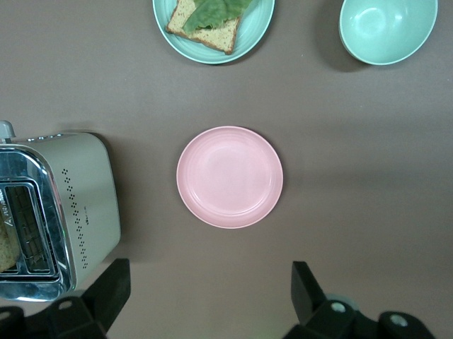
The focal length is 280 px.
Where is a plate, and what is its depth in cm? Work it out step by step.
Position in the image: (230, 172)
Edges: (177, 177), (282, 177)
Size in the image = 282 - 177 = 105 px
Physical size ≈ 19.8 cm
Distance from the camera = focal length · physical size / size in the image = 280 · 19.8 / 105 = 52.8 cm
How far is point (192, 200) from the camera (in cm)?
53.8
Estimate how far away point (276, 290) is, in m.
0.585
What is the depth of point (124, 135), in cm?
52.9
